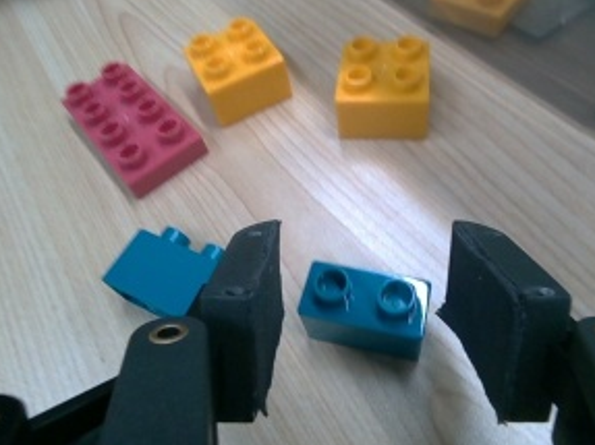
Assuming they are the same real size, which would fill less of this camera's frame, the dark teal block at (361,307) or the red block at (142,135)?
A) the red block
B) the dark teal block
A)
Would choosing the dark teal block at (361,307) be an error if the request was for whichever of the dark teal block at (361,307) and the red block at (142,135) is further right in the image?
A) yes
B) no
B)
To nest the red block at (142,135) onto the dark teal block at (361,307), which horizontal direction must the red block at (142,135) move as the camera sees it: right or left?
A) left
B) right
B)
